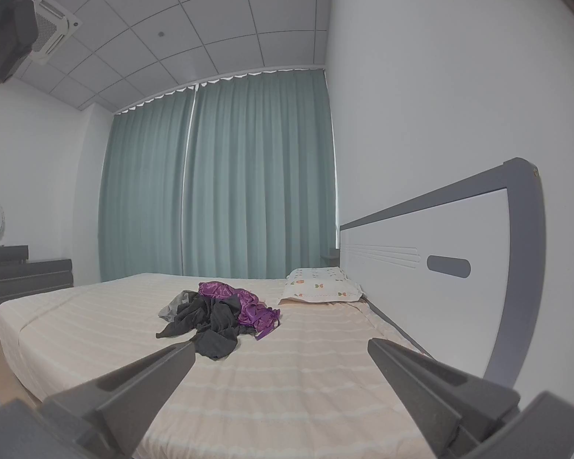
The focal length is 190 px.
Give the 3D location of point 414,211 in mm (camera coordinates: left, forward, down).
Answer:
(-397, 535, -62)

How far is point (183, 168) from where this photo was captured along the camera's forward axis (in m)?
2.05

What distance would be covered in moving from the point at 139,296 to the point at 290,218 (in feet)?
4.89

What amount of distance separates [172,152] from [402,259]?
255.8 cm

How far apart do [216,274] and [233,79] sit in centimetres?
248.0

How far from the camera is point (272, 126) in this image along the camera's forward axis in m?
2.02

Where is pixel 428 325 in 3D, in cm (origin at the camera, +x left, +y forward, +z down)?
(-38.0, 39.9, 24.2)

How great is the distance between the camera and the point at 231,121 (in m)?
2.06

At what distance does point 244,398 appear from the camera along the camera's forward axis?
0.966 feet

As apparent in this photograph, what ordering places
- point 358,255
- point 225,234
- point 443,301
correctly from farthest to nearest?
point 225,234, point 358,255, point 443,301

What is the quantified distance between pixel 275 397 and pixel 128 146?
3324 mm

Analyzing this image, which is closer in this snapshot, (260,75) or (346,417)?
(346,417)

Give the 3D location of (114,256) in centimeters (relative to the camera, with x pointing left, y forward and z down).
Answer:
(240.4, 204.8, 32.5)

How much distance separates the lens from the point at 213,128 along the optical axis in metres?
2.06

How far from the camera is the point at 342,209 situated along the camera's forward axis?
1.66 metres

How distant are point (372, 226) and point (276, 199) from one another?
122.1 cm

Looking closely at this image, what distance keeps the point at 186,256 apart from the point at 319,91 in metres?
2.47

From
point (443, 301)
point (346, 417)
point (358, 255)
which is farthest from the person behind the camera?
point (358, 255)

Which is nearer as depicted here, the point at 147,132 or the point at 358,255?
the point at 358,255

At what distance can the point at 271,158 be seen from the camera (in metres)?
2.00

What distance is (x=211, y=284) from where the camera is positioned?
81.0cm

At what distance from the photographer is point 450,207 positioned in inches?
14.62
